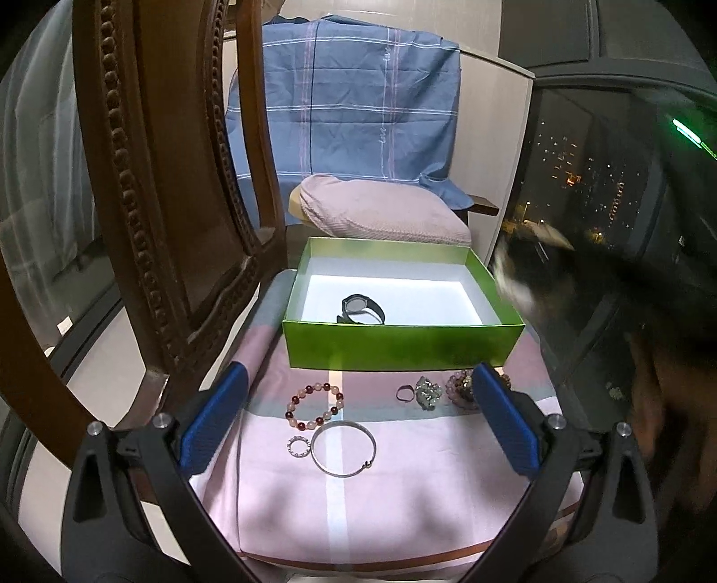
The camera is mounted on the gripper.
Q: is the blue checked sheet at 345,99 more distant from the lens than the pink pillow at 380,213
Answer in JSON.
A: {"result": true}
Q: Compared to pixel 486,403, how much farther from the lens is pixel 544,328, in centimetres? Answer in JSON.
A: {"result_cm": 80.8}
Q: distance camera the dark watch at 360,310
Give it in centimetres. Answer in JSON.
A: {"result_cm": 38.6}
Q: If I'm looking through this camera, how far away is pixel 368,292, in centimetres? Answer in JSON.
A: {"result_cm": 43.3}
